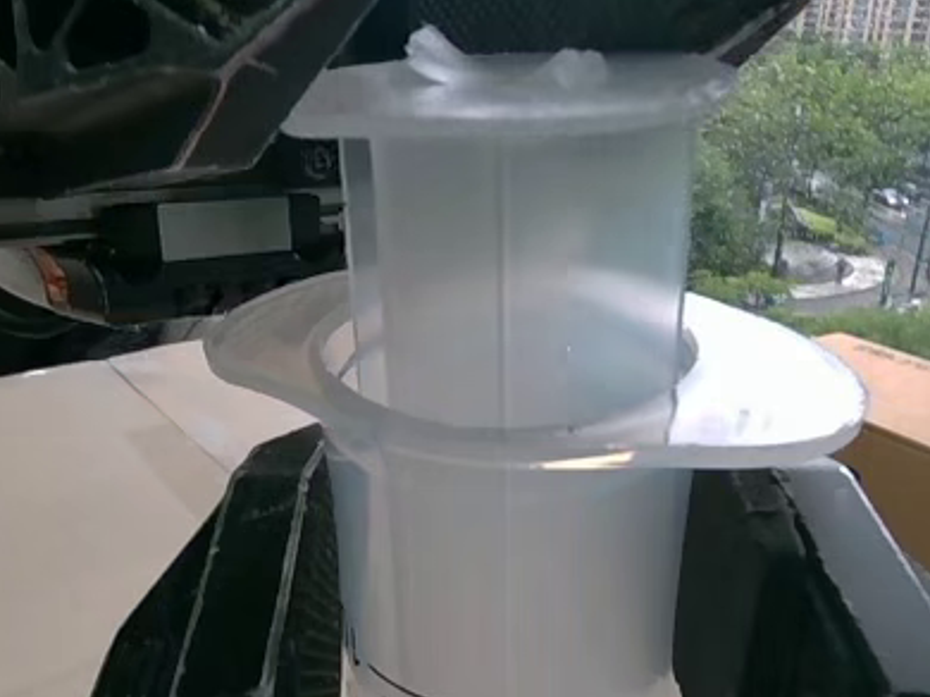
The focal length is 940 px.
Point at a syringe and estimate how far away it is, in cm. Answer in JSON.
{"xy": [501, 375], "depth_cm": 7.2}
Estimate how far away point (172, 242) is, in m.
0.11
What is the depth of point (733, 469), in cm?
7.6
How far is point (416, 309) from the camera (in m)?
0.07
